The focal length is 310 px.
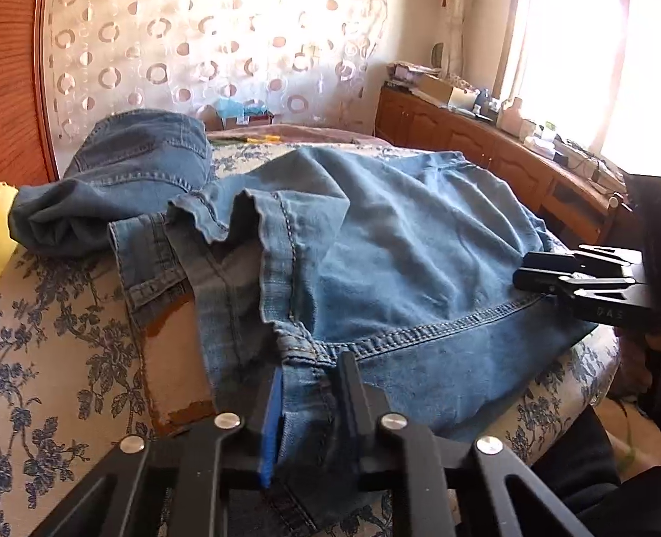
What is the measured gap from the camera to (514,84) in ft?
5.014

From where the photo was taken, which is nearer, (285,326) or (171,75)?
(285,326)

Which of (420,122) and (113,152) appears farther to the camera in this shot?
(420,122)

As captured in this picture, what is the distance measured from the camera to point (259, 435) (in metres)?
0.068

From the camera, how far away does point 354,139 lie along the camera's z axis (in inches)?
57.23

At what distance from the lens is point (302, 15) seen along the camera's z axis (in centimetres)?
153.8

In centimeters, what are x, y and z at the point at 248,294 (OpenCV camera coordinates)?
(-3.5, 1.1, 13.3)

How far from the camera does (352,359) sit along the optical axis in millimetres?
104

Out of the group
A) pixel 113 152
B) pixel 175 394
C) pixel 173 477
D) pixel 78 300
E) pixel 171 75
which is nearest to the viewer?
pixel 173 477

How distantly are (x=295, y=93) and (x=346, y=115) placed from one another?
41.4 centimetres

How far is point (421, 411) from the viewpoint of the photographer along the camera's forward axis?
0.410 feet

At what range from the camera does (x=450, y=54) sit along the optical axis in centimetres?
169.2

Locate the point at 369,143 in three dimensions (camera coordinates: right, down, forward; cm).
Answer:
(19.6, -62.0, 147.5)

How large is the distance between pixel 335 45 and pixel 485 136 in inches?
45.27

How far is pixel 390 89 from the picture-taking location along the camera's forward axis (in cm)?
198.6

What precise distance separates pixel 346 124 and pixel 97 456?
7.724 ft

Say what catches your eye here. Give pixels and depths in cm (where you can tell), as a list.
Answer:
- blue-flowered cover (39, 351)
- patterned curtain (217, 35): 145.3 cm
- wooden cabinet (498, 147): 137.4 cm

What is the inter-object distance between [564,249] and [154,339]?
0.484 m
